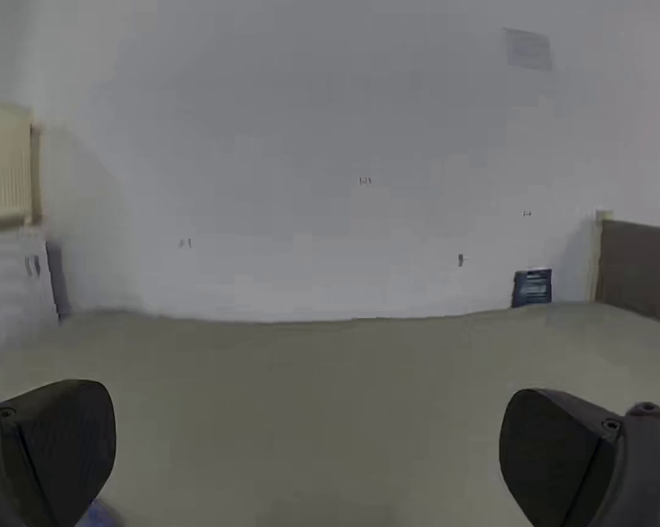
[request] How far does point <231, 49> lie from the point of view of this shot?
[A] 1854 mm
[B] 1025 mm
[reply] B
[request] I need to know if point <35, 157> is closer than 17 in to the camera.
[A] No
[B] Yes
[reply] A
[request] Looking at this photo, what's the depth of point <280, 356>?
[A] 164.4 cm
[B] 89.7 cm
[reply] B
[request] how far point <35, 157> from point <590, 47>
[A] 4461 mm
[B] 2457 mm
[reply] B
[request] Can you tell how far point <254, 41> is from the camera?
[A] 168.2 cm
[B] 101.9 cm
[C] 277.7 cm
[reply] B
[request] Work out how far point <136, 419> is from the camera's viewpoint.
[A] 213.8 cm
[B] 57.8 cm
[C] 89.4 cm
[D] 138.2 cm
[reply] B
